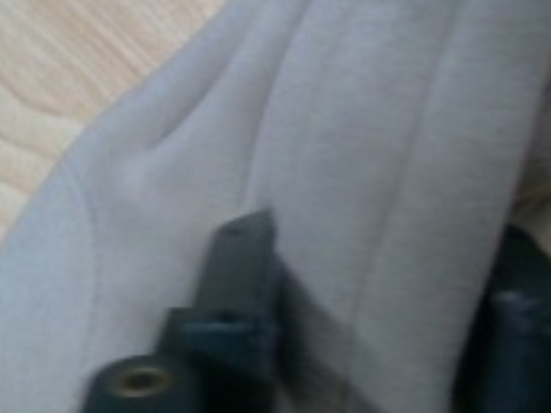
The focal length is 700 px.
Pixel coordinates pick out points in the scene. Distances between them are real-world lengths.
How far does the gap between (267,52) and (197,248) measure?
38mm

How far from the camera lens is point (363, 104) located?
85mm

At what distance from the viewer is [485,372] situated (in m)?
0.081

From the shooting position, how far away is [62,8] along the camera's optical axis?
177mm

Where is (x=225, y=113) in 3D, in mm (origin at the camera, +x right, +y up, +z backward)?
(-9, 17, -131)

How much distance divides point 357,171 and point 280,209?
0.015 meters

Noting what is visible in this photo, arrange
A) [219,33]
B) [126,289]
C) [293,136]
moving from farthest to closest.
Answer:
[219,33] > [126,289] > [293,136]

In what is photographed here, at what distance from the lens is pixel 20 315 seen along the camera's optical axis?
0.403 feet

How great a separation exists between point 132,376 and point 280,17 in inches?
3.05

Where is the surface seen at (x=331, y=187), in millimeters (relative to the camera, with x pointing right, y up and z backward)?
(7, 2, -87)

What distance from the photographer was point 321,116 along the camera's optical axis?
0.090 m

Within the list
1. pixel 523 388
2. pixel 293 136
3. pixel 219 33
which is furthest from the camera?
pixel 219 33

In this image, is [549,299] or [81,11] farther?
[81,11]

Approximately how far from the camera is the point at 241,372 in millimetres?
73

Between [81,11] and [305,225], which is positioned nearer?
[305,225]

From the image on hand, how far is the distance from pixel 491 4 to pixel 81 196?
0.087 meters

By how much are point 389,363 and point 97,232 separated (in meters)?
0.066

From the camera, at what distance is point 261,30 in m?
0.132

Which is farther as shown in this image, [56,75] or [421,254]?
[56,75]

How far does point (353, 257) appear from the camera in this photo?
85mm

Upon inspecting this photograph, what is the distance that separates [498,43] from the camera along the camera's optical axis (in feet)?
0.258

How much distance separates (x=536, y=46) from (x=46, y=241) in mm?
94

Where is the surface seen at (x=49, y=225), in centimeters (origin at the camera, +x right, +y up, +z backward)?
(-4.3, -0.4, -13.5)
